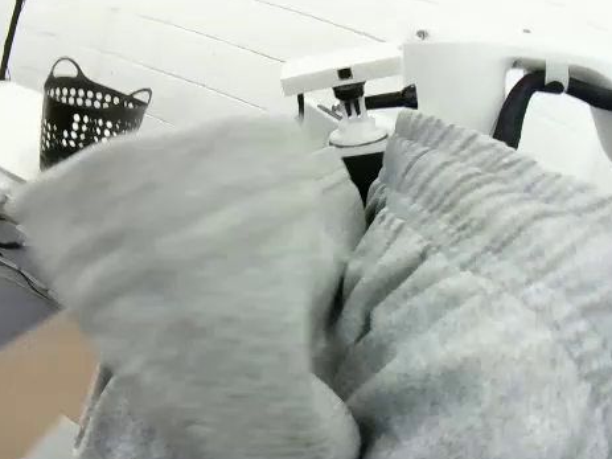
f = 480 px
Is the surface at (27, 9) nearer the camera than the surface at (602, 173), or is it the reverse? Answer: the surface at (602, 173)
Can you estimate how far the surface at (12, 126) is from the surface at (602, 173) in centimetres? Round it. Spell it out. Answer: one hundred ninety-seven centimetres
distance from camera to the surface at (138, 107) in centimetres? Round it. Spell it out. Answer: ninety-one centimetres
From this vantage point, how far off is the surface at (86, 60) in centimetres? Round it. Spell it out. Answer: one hundred eighty-five centimetres
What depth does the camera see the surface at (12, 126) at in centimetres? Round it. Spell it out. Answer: one hundred eight centimetres
